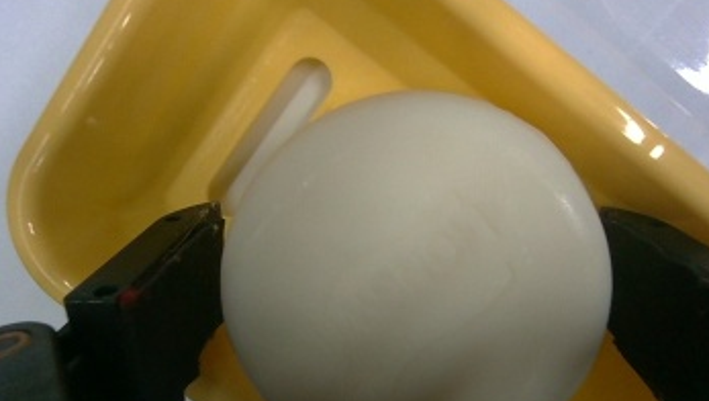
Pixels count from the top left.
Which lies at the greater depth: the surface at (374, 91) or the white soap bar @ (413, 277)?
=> The surface at (374, 91)
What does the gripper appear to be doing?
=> Picking up or placing a rounded white object
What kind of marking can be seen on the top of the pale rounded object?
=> Faint, worn lettering
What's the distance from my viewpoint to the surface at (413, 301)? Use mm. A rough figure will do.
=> Around 68 millimetres
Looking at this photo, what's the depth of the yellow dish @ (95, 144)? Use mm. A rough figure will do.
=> Around 87 millimetres
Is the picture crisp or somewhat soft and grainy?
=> Somewhat soft and grainy
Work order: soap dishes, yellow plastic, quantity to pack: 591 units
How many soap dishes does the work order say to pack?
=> 591 units
